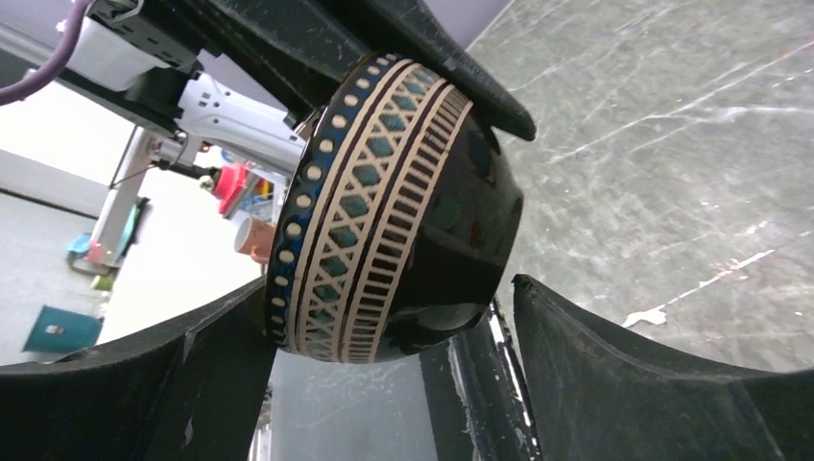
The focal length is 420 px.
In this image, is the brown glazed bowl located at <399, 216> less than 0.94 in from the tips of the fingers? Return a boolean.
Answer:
False
